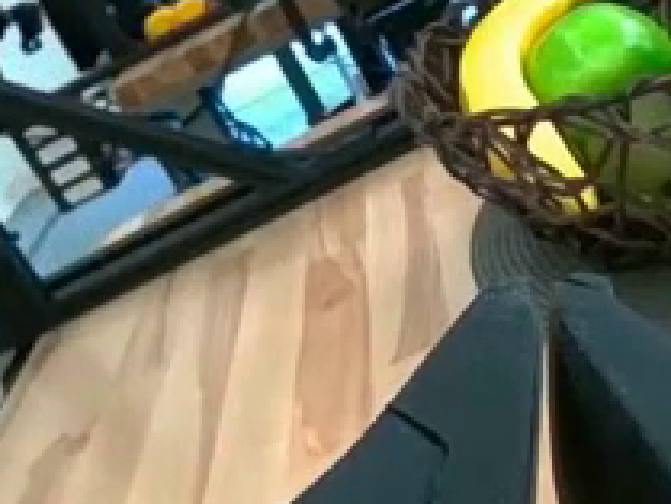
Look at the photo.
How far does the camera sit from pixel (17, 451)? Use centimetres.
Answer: 67.5 centimetres
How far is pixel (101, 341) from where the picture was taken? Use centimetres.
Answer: 76.6 centimetres
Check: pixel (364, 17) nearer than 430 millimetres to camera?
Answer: no
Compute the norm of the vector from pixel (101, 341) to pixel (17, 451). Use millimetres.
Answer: 112 millimetres
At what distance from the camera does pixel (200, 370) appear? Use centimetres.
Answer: 63.9 centimetres
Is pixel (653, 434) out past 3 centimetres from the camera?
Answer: yes
